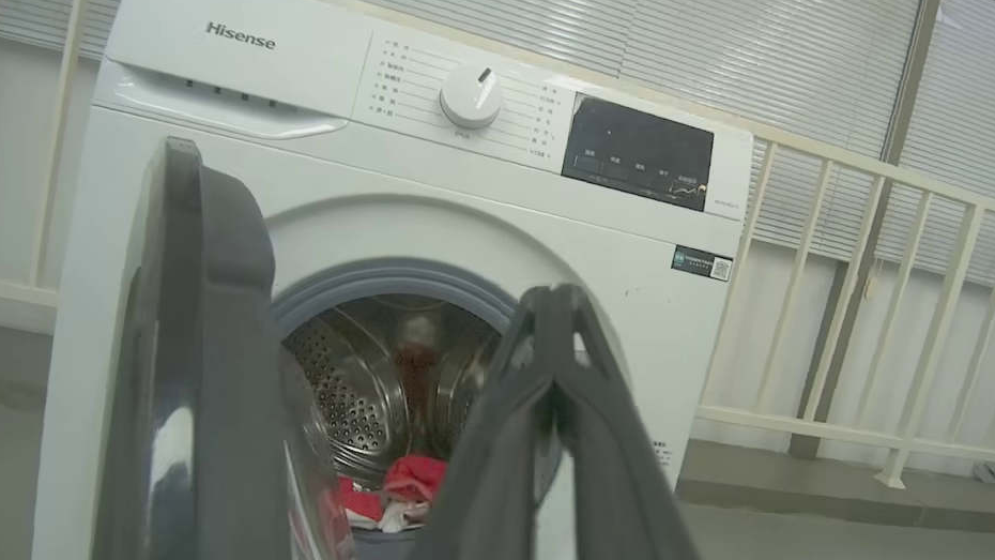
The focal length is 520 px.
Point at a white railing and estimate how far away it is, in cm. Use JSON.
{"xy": [901, 436], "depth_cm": 169.6}
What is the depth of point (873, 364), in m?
1.664
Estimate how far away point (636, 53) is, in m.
1.390
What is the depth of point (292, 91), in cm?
43.3
